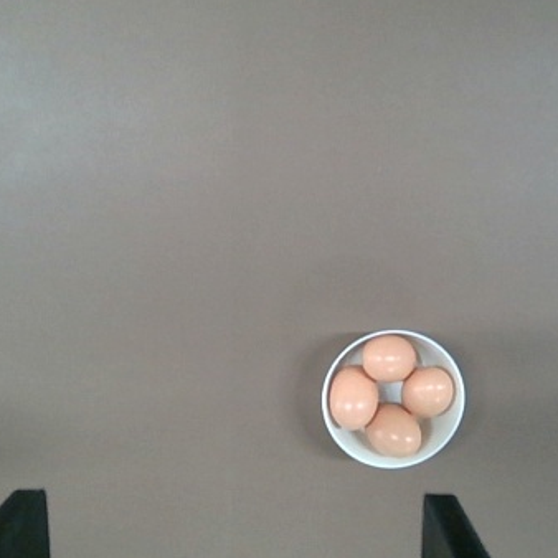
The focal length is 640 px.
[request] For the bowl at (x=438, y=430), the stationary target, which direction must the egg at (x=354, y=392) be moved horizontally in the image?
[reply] right
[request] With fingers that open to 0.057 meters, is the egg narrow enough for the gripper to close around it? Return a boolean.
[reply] true
